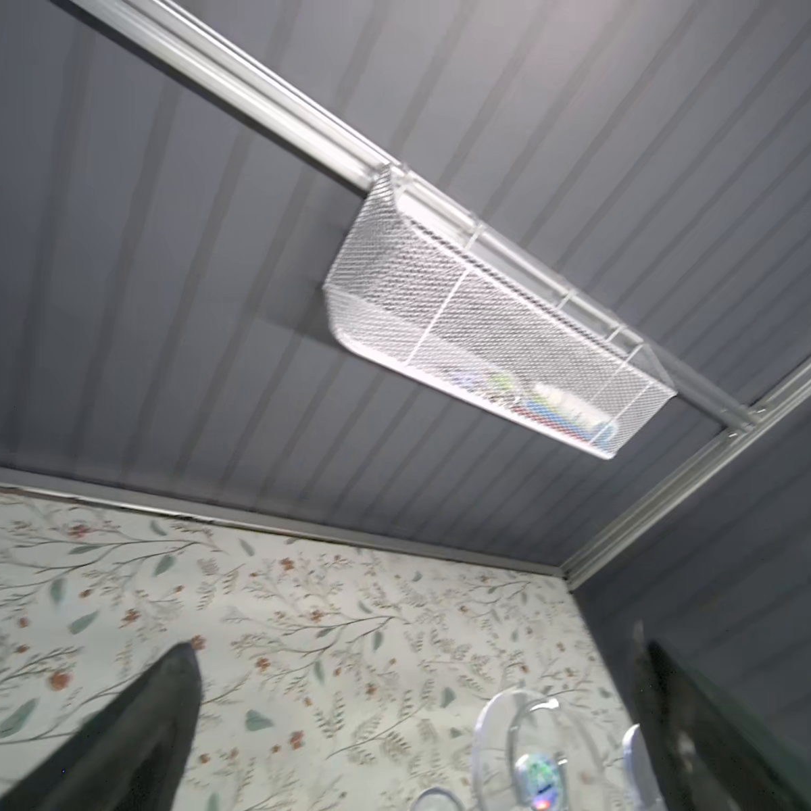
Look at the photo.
### Sideways distance, fingertips to the white basket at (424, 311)?
0.4 inches right

### Estimate how much forward motion is left before the fingertips come level with the white basket.
12.1 inches

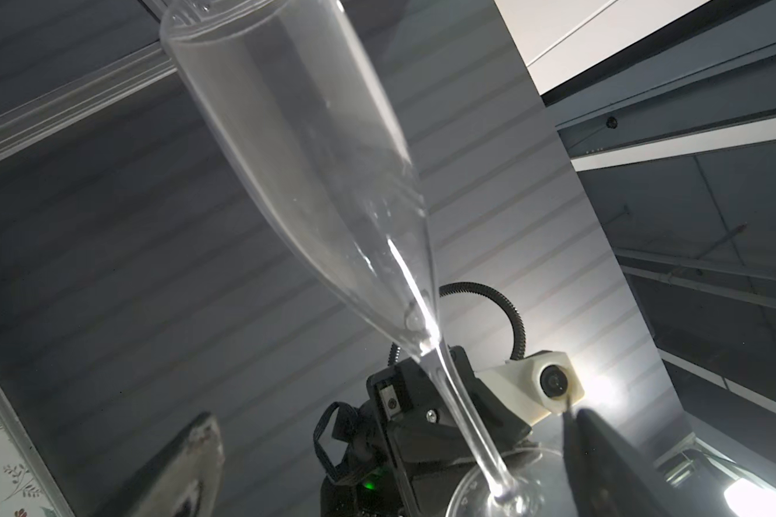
### Sideways distance, fingertips to the stem at (437, 364)?
0.7 inches right

### Estimate how much forward motion is left before the fingertips come level with the stem at (437, 364).
1.9 inches

